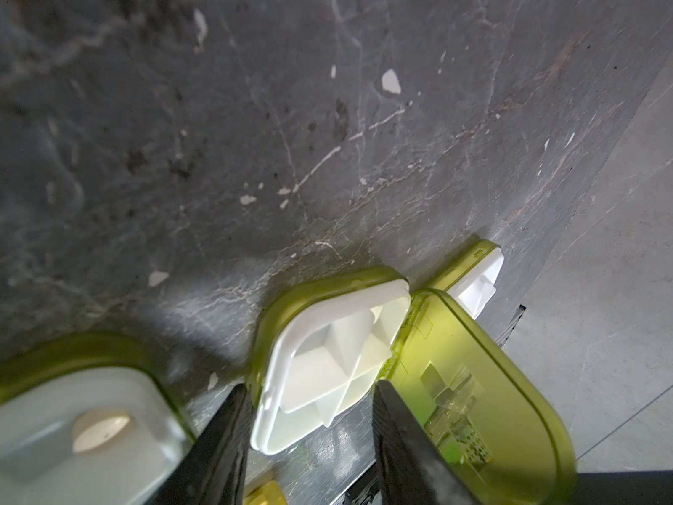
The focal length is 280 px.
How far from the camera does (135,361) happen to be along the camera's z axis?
0.064m

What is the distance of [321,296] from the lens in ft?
0.306

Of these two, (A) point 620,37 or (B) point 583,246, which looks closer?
(A) point 620,37

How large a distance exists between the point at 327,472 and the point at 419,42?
0.888ft

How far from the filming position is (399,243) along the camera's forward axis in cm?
12.6

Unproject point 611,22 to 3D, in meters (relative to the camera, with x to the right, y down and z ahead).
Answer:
(0.147, -0.116, 0.161)

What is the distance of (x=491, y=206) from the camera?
7.01 inches

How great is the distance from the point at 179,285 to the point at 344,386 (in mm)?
70

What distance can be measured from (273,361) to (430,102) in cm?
9.1

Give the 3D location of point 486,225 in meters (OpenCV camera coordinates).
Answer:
(0.095, -0.017, 0.190)

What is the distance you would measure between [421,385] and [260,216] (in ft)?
0.373

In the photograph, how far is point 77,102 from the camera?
0.039m

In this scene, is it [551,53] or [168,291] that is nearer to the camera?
[168,291]

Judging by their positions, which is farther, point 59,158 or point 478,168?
point 478,168

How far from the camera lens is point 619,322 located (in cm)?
44.2

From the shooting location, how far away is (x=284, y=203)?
75mm

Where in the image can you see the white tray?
(324, 371)

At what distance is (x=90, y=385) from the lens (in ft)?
0.166
